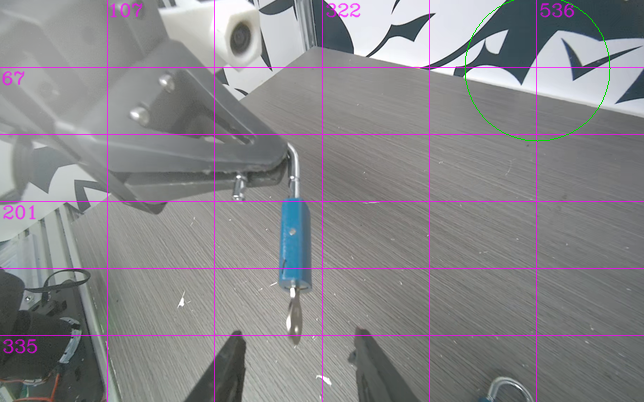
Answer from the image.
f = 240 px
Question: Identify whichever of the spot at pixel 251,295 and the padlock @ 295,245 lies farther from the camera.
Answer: the spot at pixel 251,295

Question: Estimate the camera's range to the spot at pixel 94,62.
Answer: 9.1 cm

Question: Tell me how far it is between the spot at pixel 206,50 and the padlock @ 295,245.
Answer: 14.0 cm

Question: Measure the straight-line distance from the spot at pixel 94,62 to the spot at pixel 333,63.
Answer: 60.0 cm

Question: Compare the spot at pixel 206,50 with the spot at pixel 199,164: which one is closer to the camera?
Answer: the spot at pixel 199,164

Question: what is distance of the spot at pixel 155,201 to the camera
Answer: 12.1 cm

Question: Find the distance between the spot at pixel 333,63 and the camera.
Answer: 61.3 cm

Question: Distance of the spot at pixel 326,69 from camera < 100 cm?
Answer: yep

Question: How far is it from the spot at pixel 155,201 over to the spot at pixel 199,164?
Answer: 4.4 cm

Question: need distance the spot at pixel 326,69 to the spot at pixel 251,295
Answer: 52.8 cm

